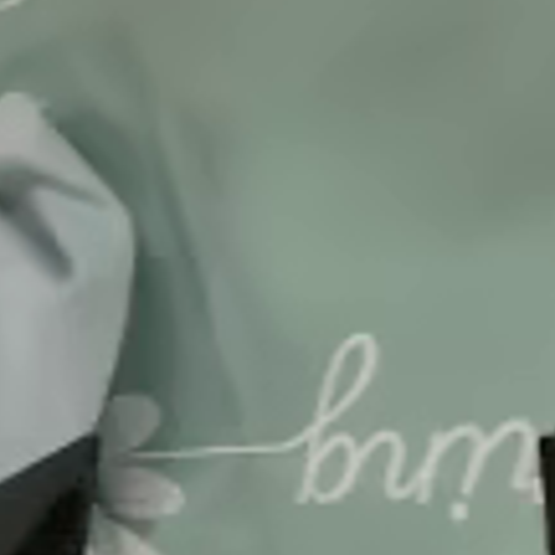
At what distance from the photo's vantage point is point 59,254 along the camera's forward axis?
278 mm

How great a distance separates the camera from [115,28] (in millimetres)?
266

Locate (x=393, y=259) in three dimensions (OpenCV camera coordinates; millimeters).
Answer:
(24, -4, 243)

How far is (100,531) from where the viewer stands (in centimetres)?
30.8

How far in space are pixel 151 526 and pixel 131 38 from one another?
0.122 m

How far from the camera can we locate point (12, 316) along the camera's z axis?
27.9cm

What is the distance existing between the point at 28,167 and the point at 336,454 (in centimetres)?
9.8

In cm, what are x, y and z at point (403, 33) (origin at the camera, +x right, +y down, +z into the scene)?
(2.5, -4.8, 22.9)

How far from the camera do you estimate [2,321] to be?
0.282m

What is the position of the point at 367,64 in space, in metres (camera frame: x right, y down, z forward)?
(0.018, -0.043, 0.235)

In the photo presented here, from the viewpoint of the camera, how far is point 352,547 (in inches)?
10.52

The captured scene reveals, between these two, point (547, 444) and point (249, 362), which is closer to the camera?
point (547, 444)

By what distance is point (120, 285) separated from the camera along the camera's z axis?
0.898 feet

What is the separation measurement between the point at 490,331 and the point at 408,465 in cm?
3.8

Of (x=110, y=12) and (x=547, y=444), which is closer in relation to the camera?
(x=547, y=444)

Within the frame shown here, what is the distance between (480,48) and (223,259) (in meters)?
0.078

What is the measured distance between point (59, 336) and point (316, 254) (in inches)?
2.57

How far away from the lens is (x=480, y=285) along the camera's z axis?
0.769 ft

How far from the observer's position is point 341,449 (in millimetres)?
262

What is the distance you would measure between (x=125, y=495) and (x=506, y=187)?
13.3cm
